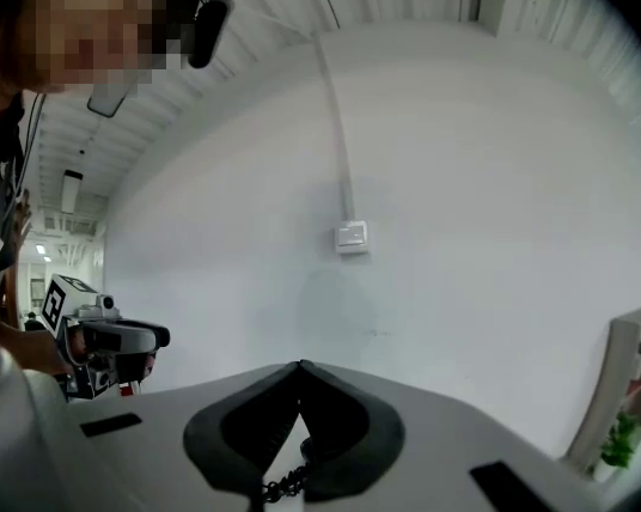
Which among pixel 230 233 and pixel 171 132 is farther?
pixel 171 132

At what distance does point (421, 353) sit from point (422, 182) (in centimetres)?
45.6

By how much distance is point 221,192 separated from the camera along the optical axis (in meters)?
0.70

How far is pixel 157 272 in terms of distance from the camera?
0.86 meters

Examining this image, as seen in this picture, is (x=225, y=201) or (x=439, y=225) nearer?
(x=439, y=225)

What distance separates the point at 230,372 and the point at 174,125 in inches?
69.00

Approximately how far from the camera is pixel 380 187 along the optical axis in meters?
0.50

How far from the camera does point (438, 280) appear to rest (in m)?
0.42

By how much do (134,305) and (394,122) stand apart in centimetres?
201.6

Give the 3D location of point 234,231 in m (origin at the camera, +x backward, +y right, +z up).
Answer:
(-0.654, -0.330, 0.100)

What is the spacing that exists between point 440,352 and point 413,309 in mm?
139

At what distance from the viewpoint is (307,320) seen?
0.52m

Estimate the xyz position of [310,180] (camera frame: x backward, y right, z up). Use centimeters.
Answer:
(-56.7, -3.0, 24.7)

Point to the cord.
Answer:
(282,483)

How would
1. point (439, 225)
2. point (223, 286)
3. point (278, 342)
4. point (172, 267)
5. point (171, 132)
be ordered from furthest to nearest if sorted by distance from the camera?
point (171, 132), point (172, 267), point (223, 286), point (278, 342), point (439, 225)

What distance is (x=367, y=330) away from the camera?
461 mm

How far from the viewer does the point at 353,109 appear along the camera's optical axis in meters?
0.54

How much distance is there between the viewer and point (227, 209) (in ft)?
2.22
